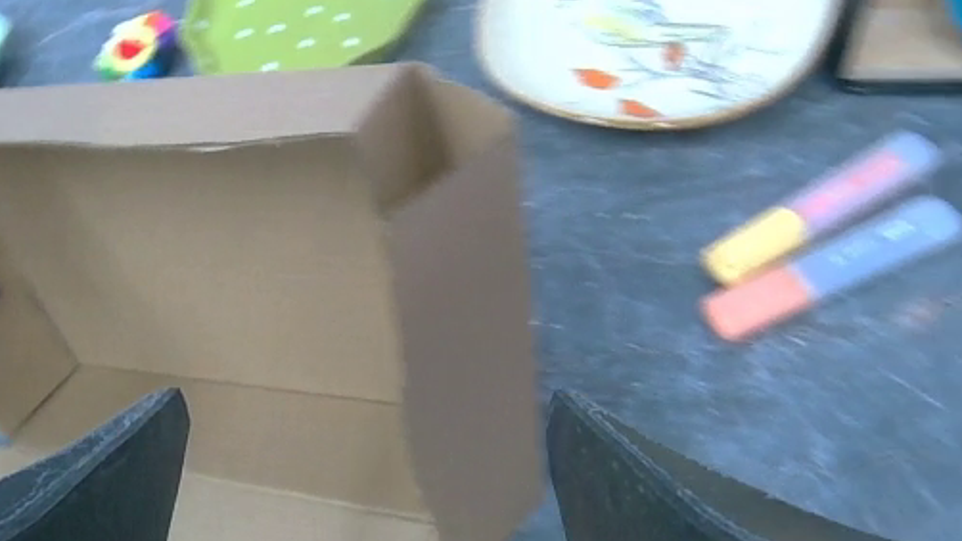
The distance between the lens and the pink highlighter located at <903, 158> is 350 millimetres.
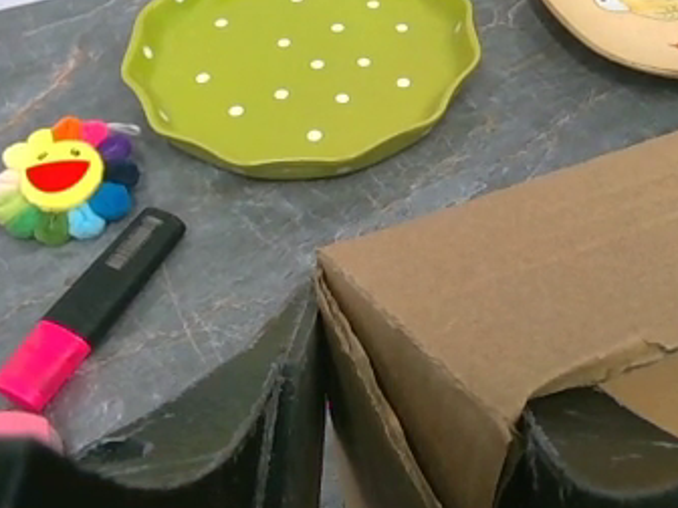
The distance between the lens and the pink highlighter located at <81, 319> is 334 millimetres.
